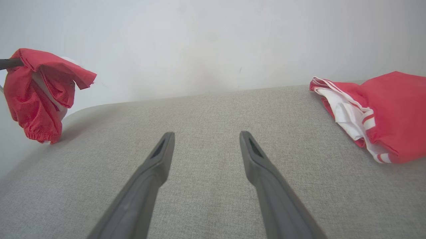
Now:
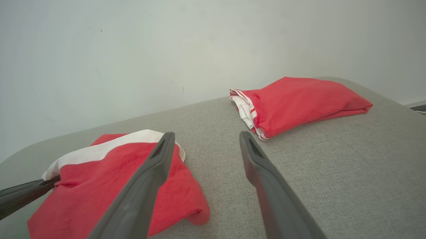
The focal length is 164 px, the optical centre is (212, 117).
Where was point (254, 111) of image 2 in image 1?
[372, 118]
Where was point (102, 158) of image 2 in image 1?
hidden
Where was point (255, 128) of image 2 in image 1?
[365, 141]
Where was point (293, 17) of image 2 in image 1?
out of view
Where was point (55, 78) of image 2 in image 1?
[110, 44]
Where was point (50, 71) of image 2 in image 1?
[107, 36]
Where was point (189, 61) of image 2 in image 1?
[254, 37]
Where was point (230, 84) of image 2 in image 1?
[299, 70]
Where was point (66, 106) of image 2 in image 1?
[119, 73]
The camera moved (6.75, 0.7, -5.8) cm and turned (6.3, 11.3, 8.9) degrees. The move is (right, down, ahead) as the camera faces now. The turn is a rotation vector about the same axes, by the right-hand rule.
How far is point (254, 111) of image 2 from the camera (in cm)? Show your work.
In image 1: (372, 118)
Lens distortion: too large to triangulate
Depth ≈ 25.6 cm
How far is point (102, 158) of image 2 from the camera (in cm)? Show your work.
In image 1: hidden, so can't triangulate
Depth ≈ 18.9 cm
